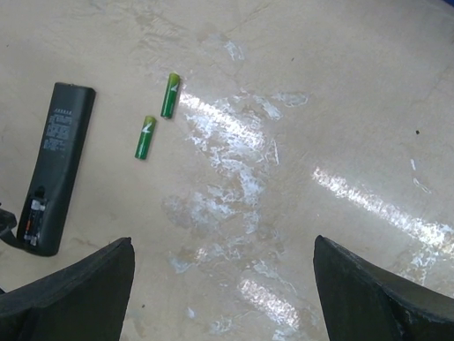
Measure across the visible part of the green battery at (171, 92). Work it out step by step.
Physical span ~ 4.6 cm
Opposite edges: (166, 118), (175, 73)
Apparent span = sqrt((175 - 166)**2 + (118 - 73)**2) = 46 px
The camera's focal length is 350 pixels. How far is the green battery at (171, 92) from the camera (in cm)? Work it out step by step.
Distance = focal length * physical span / apparent span = 350 * 4.6 / 46 = 35.0 cm
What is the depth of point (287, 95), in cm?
31.6
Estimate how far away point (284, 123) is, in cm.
31.5
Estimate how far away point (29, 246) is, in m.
0.358
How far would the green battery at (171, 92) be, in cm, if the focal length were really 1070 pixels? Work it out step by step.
Distance = focal length * physical span / apparent span = 1070 * 4.6 / 46 = 107.0 cm
